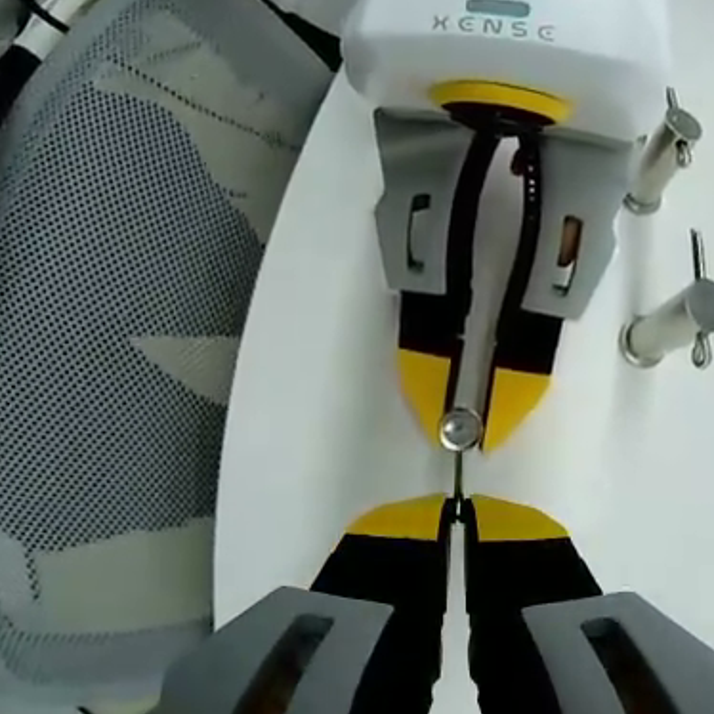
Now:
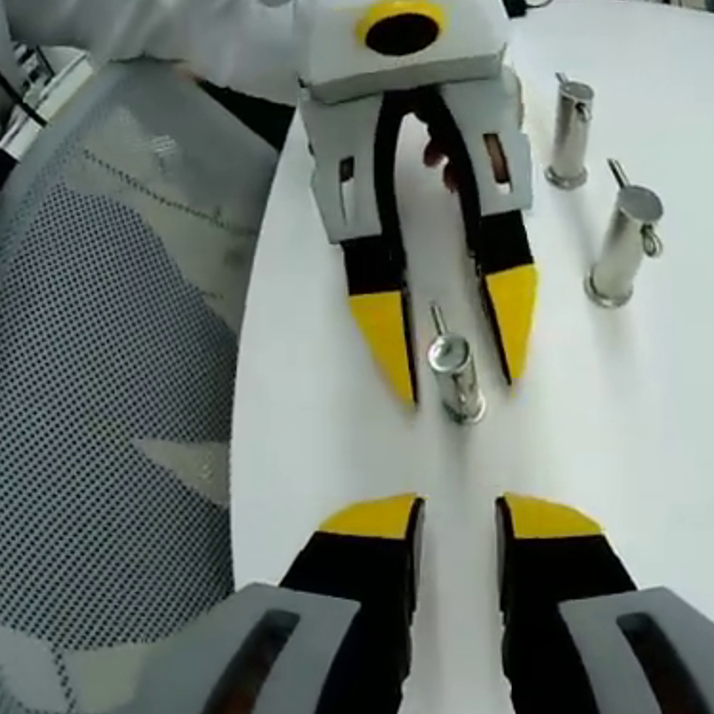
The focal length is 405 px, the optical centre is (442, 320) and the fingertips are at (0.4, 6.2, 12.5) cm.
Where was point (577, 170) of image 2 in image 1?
[652, 198]
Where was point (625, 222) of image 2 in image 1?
[684, 313]
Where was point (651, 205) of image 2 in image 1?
out of view
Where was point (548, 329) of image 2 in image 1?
[570, 377]
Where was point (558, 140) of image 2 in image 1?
[646, 161]
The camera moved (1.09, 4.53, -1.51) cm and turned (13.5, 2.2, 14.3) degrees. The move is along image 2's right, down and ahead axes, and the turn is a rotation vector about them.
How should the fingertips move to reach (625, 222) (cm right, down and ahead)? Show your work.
Same point in image 1: (684, 313)
Lens distortion: significant, but it mostly cancels in the depth
Without the rotation = (684, 313) rotated by (-13.5, -2.2, -14.3) degrees = (668, 350)
Parallax in y = 350 - 222 = 128 px
Pixels from centre = 350 - 320 = 30 px
Depth = (focal length × move down - pixels from centre × move ahead) / parallax = (405 × 4.53 - 30 × (-1.51)) / 128 = (1834.65 - (-45.3)) / 128 = 1879.95 / 128 = 14.7 cm
Right of the camera ≈ 7.3 cm
Down from the camera ≈ -3.9 cm
From the fingertips = (right, down, depth) - fingertips = (7.3, -3.9, 14.7) - (0.4, 6.2, 12.5) = (6.9, -10.1, 2.2) cm
Between the fingers? no
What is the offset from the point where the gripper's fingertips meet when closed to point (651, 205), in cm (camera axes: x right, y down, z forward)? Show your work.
Same point in image 1: out of view, so can't triangulate
Depth ≈ 13.6 cm
Right of the camera ≈ 8.0 cm
Down from the camera ≈ -4.4 cm
From the fingertips = (right, down, depth) - fingertips = (8.0, -4.4, 13.6) - (0.4, 6.2, 12.5) = (7.6, -10.6, 1.1) cm
Between the fingers? no
